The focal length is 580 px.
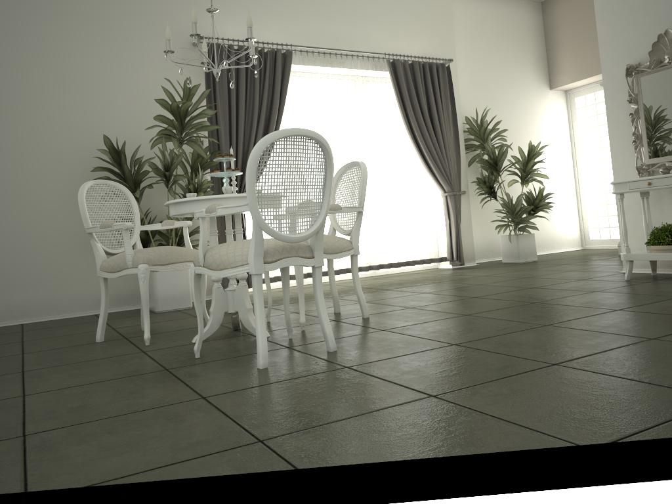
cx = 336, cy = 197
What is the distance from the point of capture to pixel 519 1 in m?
8.85

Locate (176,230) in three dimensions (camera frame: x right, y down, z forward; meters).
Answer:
(-1.49, 0.31, 5.39)

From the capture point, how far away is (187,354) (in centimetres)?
303

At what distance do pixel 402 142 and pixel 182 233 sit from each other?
298 centimetres

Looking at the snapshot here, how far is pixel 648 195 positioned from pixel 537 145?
2.88m

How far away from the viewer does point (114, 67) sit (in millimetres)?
5629

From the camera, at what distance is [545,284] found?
4.82 m

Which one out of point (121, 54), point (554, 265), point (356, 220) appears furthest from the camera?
point (554, 265)

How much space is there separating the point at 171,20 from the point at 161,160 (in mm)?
1767

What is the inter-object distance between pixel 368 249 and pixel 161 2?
3495 millimetres

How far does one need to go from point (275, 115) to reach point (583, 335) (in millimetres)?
4118

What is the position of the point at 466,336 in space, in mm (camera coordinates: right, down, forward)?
(653, 697, 2904)

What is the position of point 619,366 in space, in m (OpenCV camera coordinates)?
(1.03, 0.62, 2.12)

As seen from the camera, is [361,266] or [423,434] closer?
[423,434]

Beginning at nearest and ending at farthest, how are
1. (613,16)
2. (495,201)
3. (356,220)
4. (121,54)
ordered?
(356,220)
(613,16)
(121,54)
(495,201)

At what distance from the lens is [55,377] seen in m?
2.71

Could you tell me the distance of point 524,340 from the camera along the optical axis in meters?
2.69

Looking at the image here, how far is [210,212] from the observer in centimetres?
272

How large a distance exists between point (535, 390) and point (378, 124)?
524cm

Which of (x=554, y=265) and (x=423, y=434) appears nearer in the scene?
(x=423, y=434)

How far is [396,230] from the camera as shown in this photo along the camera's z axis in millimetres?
6893

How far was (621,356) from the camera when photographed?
7.40 feet

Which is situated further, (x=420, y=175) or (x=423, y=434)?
(x=420, y=175)
